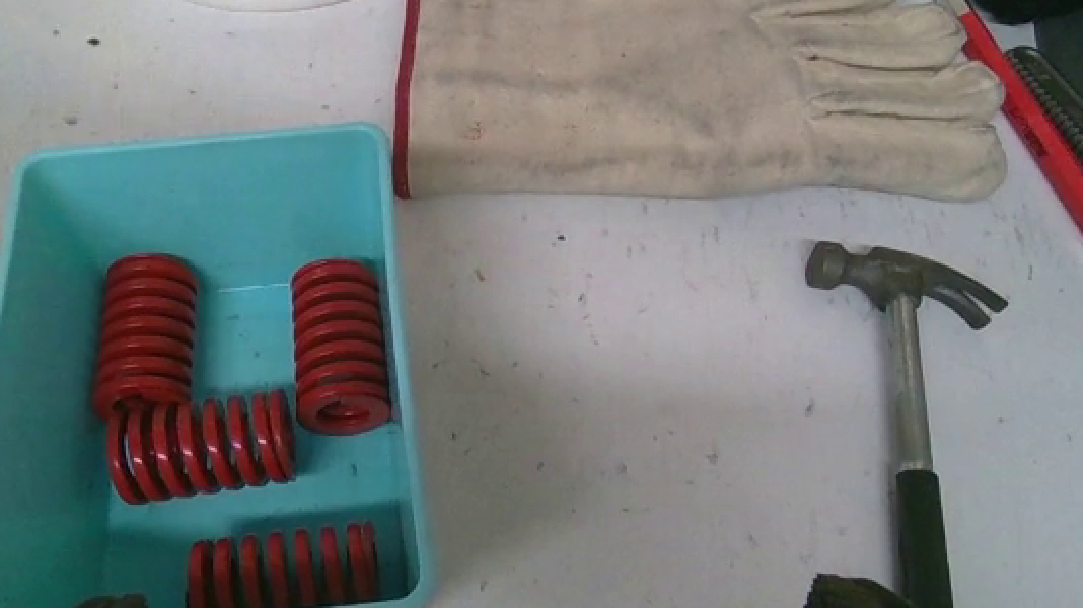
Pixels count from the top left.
> So how long's the wider red spring at column 167, row 448?
1) 0.03 meters
2) 0.01 meters
3) 0.05 meters
3
> How far away from the viewer does the hammer sit?
1) 0.45 meters
2) 0.28 meters
2
> Which is the more faraway one, the wider red spring at column 167, row 448 or the work glove?
1) the wider red spring
2) the work glove
2
> Is the smaller spring at column 244, row 580 nearer the camera than the teal box, or is it the reverse?
1) the teal box
2) the smaller spring
2
